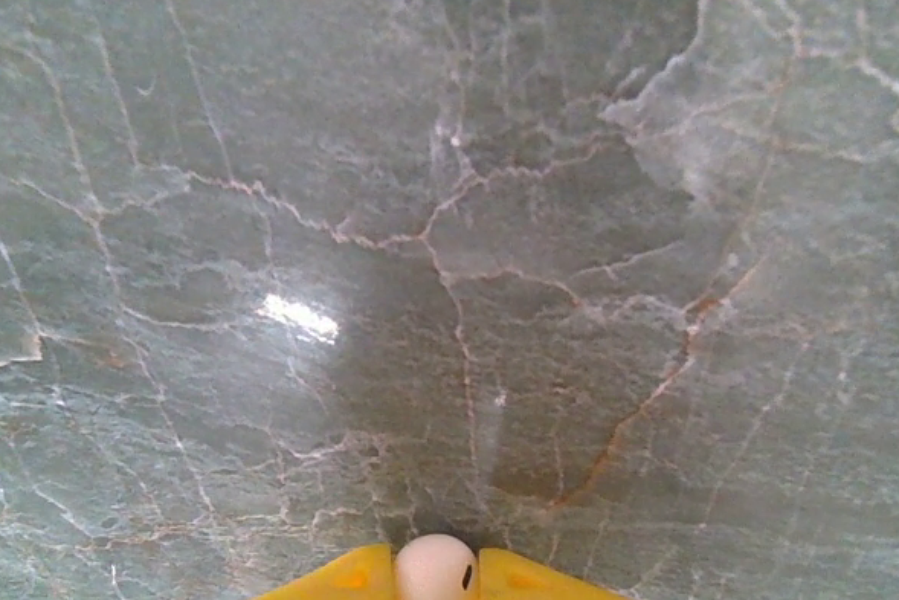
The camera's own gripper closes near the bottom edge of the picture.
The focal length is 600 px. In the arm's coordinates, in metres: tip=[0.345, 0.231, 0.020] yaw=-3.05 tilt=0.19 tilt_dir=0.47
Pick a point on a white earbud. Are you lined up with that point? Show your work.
White earbud: pixel (435, 585)
Spot straight below the gripper: (443, 578)
Error right in the picture ≈ 0.000 m
Error up in the picture ≈ 0.007 m
Picture right, in the arm's axes = (cos(yaw), sin(yaw)) = (cos(-3.05), sin(-3.05)) = (-0.996, -0.091)
Picture up, in the arm's axes = (-sin(yaw), cos(yaw)) = (0.091, -0.996)
Move = error right × picture right + error up × picture up = 0.000 × (-0.996, -0.091) + 0.007 × (0.091, -0.996) = (0.001, -0.007) m
Goal = tip + move = (0.345, 0.231) + (0.001, -0.007) = (0.346, 0.224) m
Length of the move = √(0.001² + (-0.007)²) = 0.007 m
Lined up (within 0.02 m)? 0.007 < 0.02, so yes
